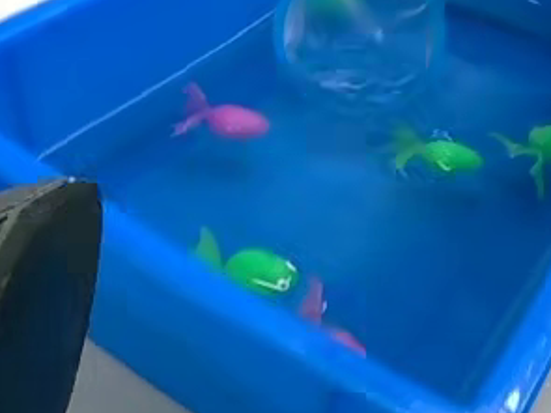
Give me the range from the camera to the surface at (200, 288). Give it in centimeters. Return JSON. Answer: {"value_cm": 16.3}
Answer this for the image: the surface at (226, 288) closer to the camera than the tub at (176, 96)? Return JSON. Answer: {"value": true}
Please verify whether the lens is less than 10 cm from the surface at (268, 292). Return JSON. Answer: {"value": false}
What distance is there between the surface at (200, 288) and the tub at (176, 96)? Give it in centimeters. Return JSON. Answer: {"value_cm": 15.0}
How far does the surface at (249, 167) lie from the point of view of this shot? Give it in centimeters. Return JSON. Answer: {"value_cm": 28.4}
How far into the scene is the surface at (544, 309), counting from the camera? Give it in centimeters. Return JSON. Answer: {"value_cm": 16.7}
